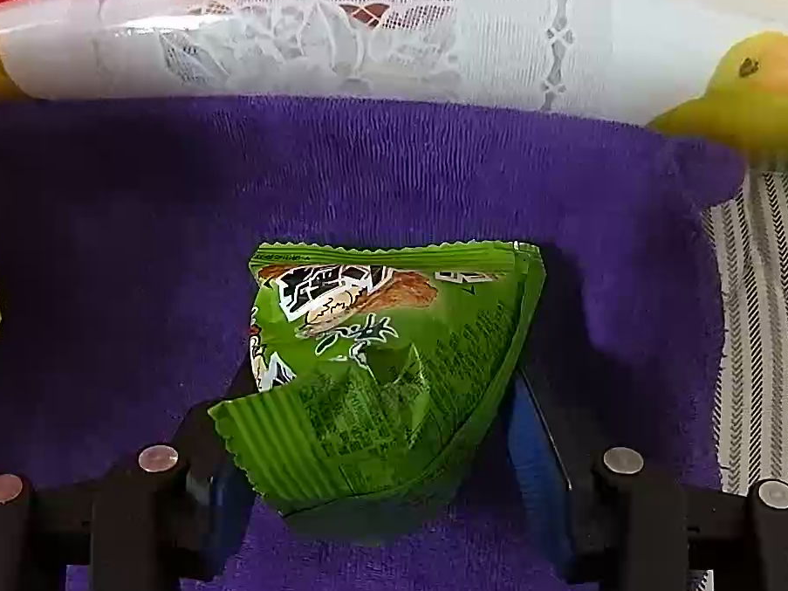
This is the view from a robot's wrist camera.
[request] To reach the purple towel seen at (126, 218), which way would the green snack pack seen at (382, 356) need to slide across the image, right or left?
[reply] left
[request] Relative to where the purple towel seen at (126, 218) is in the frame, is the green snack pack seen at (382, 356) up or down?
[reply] down
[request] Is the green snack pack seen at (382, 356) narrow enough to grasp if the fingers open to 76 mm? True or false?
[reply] true
